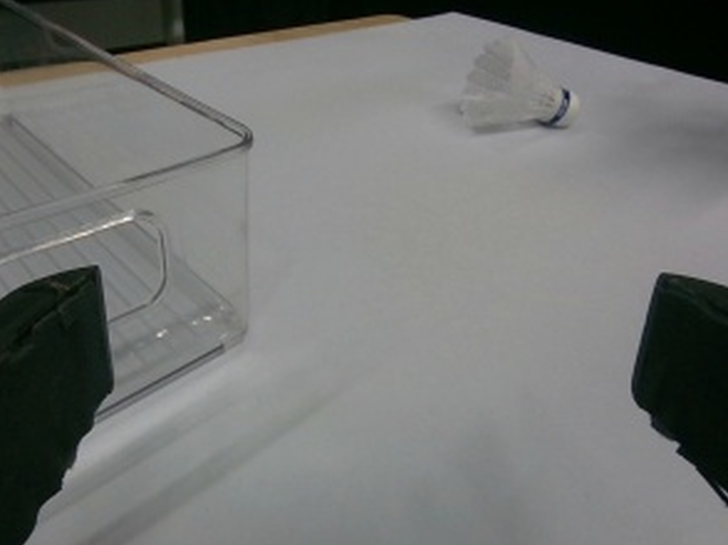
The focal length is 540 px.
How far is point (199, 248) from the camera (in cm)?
16.3
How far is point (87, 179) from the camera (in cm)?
27.3
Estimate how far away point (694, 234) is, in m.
0.29
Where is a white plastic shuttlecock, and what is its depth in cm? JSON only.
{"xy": [513, 95], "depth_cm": 36.2}
